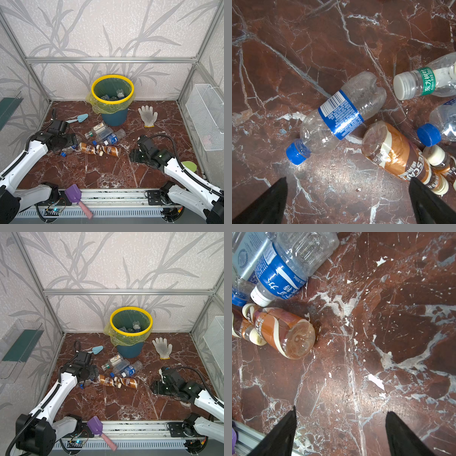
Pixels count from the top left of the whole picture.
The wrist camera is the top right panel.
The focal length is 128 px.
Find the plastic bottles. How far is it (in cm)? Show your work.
Pixel: (338, 115)
Edge pixels: (289, 158), (376, 85)
Span in pixels = √((376 − 289)² + (158 − 85)²) = 114 px
Physical span ≈ 14.9 cm
Distance from the camera = focal length × physical span / span in pixels = 128 × 14.9 / 114 = 16.7 cm
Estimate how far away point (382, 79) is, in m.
0.23
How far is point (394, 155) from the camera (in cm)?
16.8
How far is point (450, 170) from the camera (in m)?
0.21
